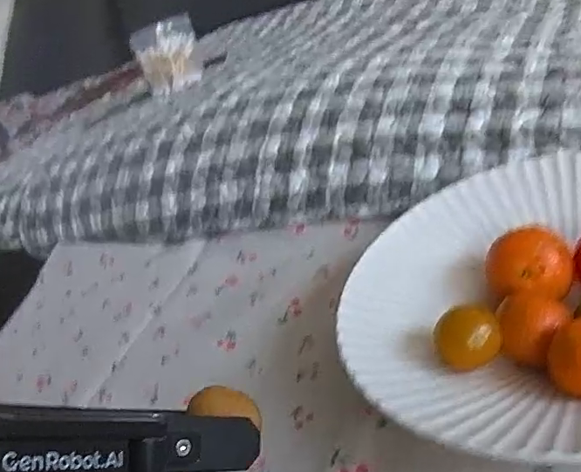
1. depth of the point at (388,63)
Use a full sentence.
From the lens, the point at (388,63) is about 20.1 in away.
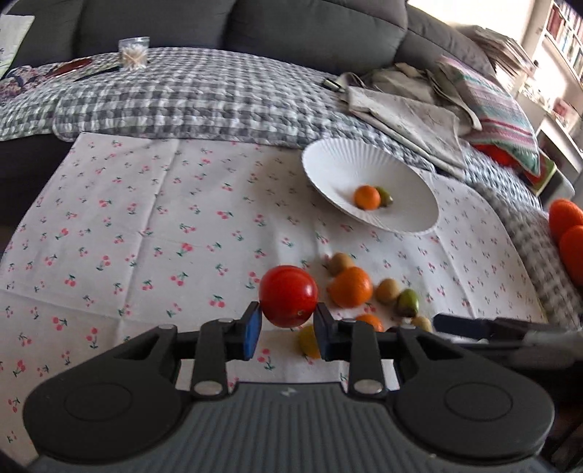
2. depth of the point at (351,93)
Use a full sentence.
From the lens, the point at (351,93) is about 21.1 in away.
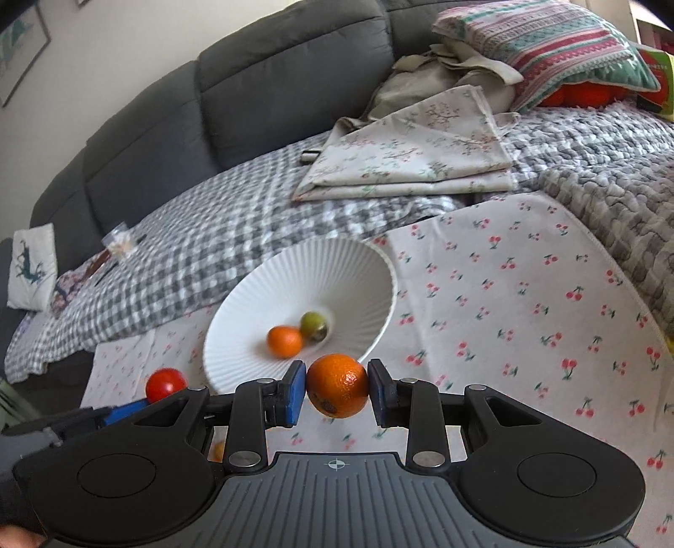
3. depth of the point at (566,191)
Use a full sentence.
From the lens, the point at (566,191) is about 10.7 in away.
